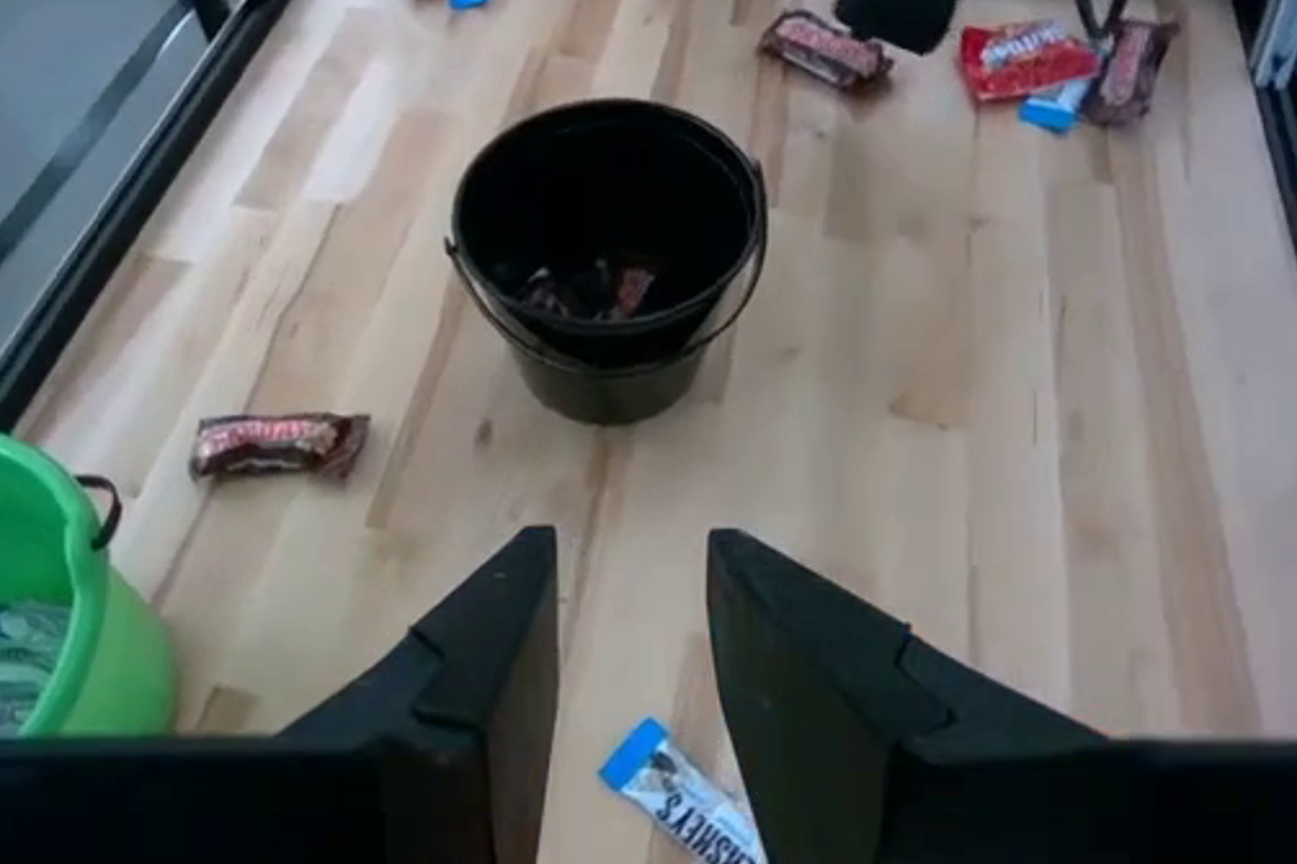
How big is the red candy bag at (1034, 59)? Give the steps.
Actual size: about 8.9 cm
Edges: (963, 65), (1096, 55)
Apparent size = sqrt((1096 - 963)^2 + (65 - 55)^2) = 133 px
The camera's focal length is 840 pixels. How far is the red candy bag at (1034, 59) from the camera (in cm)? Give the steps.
Distance from the camera = focal length * actual size / apparent size = 840 * 8.9 / 133 = 56.2 cm
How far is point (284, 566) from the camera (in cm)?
43.7
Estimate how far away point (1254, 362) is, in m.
0.46
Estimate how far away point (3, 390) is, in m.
0.49
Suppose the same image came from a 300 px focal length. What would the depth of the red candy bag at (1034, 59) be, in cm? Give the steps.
Distance from the camera = focal length * actual size / apparent size = 300 * 8.9 / 133 = 20.1 cm
